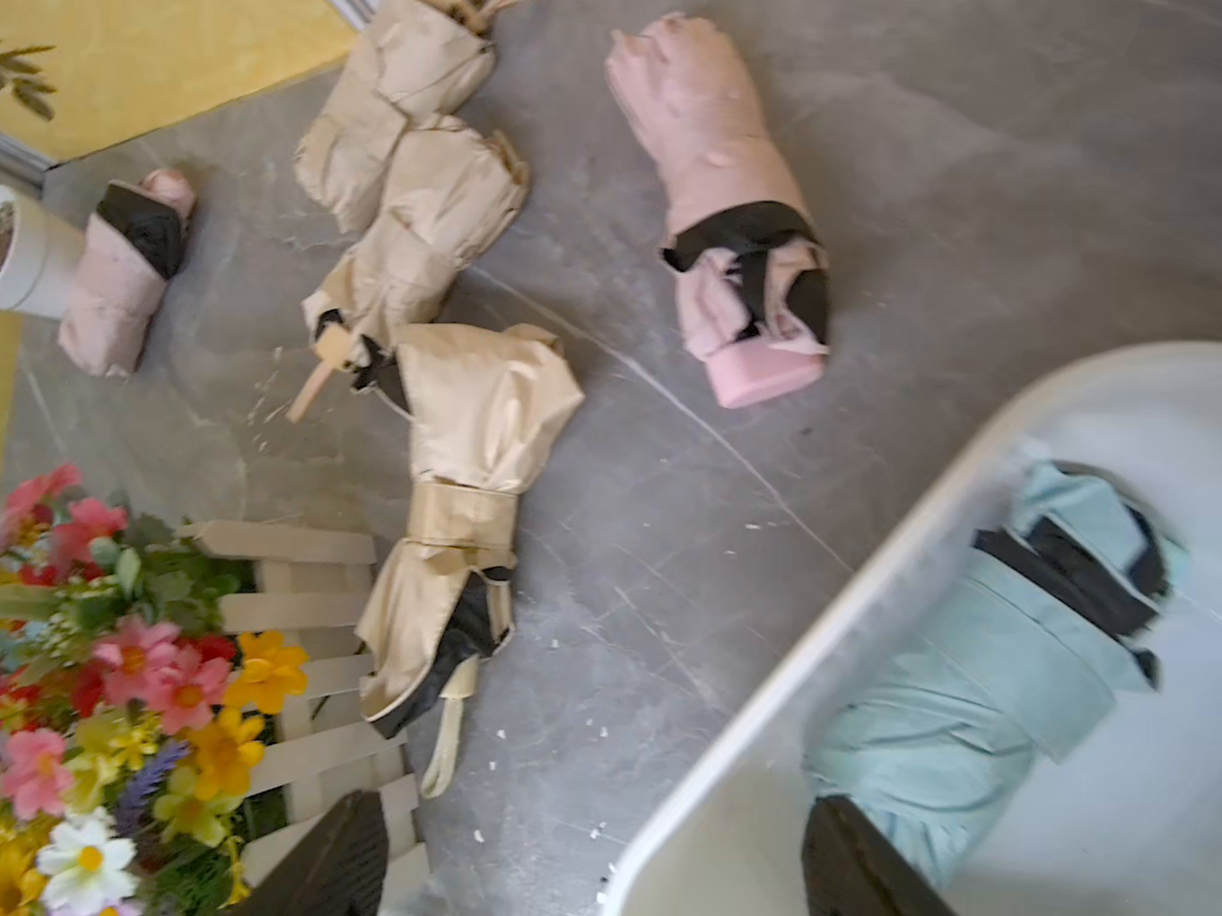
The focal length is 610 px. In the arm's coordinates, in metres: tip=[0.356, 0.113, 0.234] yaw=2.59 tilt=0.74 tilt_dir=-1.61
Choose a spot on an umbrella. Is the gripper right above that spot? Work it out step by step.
Umbrella: pixel (489, 388)
Spot straight below the gripper: (776, 670)
Gap right in the image ≈ -0.134 m
Gap up in the image ≈ 0.135 m
Image right, in the arm's axes = (cos(yaw), sin(yaw)) = (cos(2.59), sin(2.59)) = (-0.852, 0.524)
Image up, in the arm's axes = (-sin(yaw), cos(yaw)) = (-0.524, -0.852)
Move = gap right · image right + gap up · image up = -0.134 · (-0.852, 0.524) + 0.135 · (-0.524, -0.852) = (0.043, -0.185) m
Goal = tip + move = (0.356, 0.113) + (0.043, -0.185) = (0.399, -0.072) m
Distance to move = √(0.043² + (-0.185)²) = 0.190 m
Lined up (within 0.02 m)? 0.190 ≥ 0.02, so no
